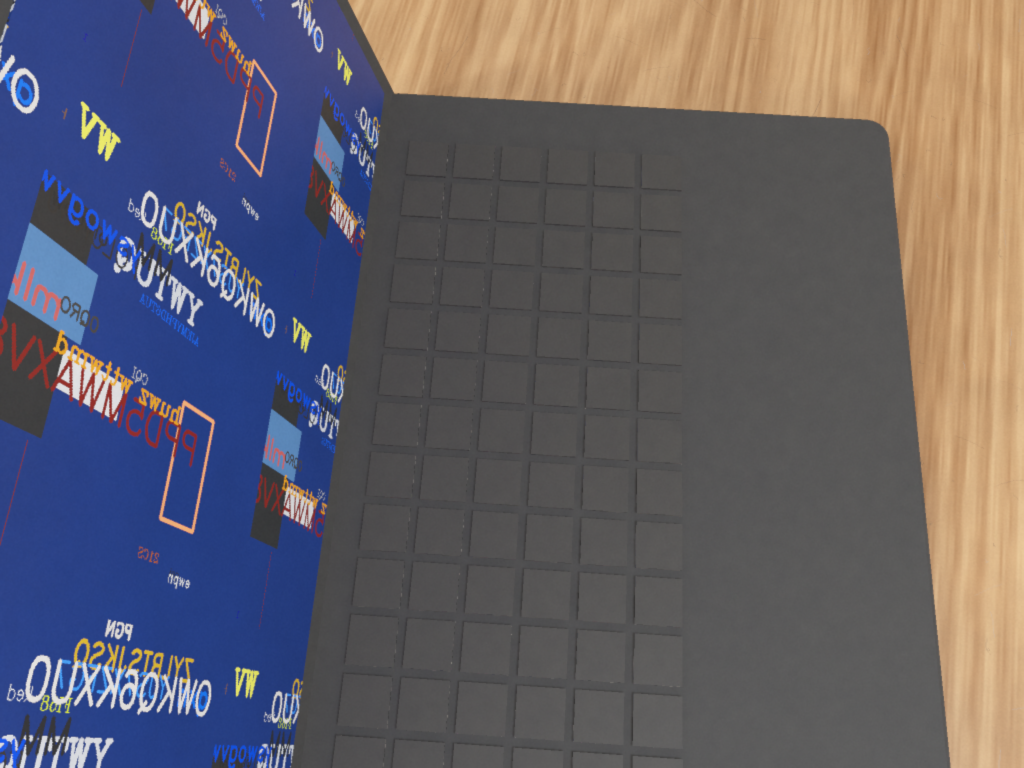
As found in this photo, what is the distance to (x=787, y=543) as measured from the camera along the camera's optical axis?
32.2cm

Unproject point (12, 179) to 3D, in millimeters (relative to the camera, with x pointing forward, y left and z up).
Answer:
(178, 96, 39)

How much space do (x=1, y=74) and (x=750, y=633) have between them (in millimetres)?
264

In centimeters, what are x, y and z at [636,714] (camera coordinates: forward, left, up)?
(30.1, -4.0, -10.7)

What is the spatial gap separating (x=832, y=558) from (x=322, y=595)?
0.175 m

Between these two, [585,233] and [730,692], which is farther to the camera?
[585,233]

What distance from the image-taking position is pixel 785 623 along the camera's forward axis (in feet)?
1.026

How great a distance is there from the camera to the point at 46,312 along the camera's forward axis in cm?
18.7

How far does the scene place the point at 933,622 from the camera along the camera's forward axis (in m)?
0.313

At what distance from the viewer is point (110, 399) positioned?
0.206 m

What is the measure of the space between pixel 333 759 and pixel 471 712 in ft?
0.150

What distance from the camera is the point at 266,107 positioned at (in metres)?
0.280

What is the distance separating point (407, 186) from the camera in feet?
1.223

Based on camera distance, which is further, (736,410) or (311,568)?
(736,410)

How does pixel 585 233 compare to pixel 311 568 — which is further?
pixel 585 233

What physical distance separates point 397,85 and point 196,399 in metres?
0.217

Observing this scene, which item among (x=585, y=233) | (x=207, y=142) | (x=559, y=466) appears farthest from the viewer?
(x=585, y=233)

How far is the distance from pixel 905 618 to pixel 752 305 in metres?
0.124

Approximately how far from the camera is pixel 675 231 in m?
0.366

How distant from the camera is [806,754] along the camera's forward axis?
0.977 ft

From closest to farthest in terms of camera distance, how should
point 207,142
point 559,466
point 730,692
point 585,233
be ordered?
1. point 207,142
2. point 730,692
3. point 559,466
4. point 585,233

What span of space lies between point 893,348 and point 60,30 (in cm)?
29.0

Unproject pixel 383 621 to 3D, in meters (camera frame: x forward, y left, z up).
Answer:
(0.311, 0.043, -0.079)
